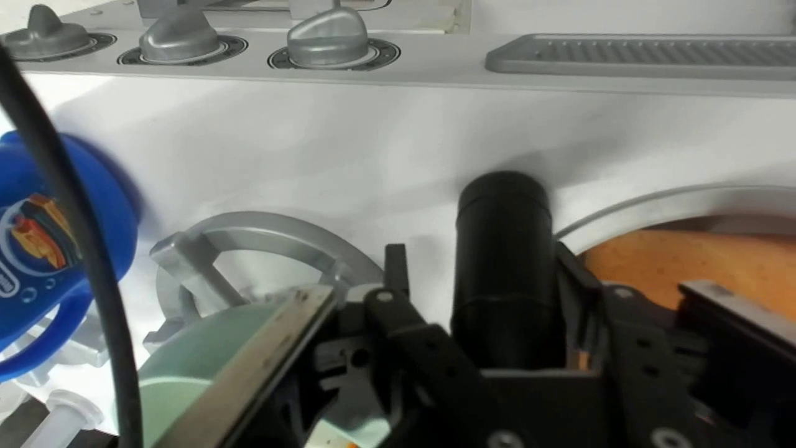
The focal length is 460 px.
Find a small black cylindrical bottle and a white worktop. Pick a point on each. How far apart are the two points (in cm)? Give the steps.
Small black cylindrical bottle: at (504, 249), depth ≈ 14.2 cm
White worktop: at (430, 279), depth ≈ 20.4 cm
Offset in the image plane ≈ 2.5 cm
Depth offset = 20.4 - 14.2 = 6.2 cm
Total distance = √(offset in the image plane² + depth offset²) = √(2.5² + 6.2²) = 6.7 cm
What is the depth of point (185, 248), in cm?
19.4
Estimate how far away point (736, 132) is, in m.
0.14
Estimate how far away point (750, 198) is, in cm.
15.0
